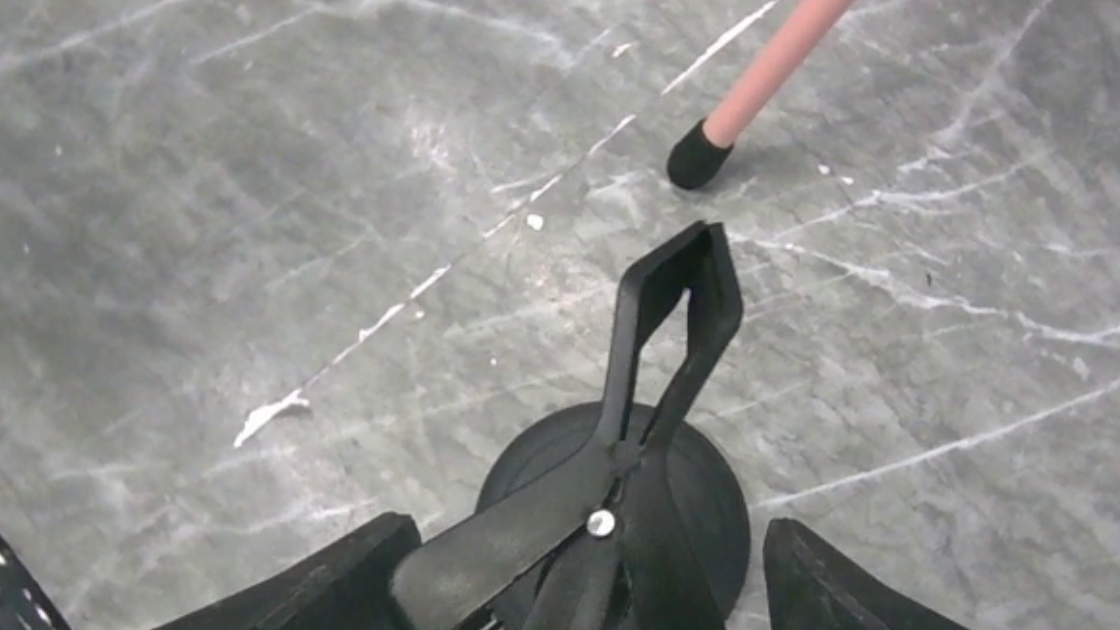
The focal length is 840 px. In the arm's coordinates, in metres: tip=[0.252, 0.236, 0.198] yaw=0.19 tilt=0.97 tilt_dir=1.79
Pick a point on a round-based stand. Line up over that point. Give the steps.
Round-based stand: at (707, 493)
Spot straight below the gripper: (585, 536)
Error right in the image ≈ 0.032 m
Error up in the image ≈ 0.011 m
Image right, in the arm's axes = (cos(yaw), sin(yaw)) = (cos(0.19), sin(0.19)) = (0.982, 0.189)
Image up, in the arm's axes = (-sin(yaw), cos(yaw)) = (-0.189, 0.982)
Move = error right · image right + error up · image up = 0.032 · (0.982, 0.189) + 0.011 · (-0.189, 0.982) = (0.029, 0.017) m
Target = tip + move = (0.252, 0.236) + (0.029, 0.017) = (0.281, 0.253) m
Distance to move = √(0.029² + 0.017²) = 0.034 m
Lined up before moving (within 0.02 m)? 0.034 ≥ 0.02, so no
